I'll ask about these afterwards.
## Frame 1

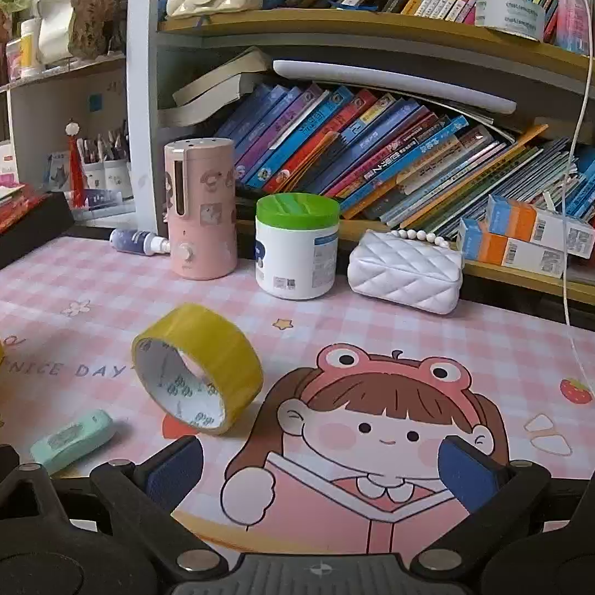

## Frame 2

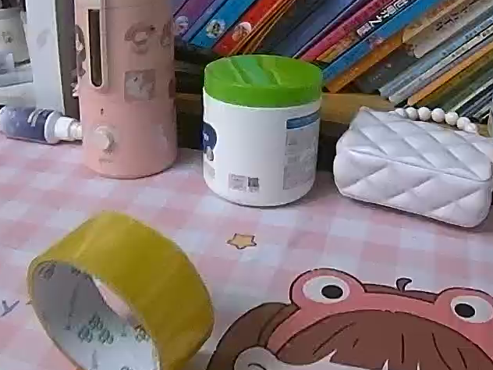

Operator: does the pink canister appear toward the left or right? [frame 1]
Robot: left
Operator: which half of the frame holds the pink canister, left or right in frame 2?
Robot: left
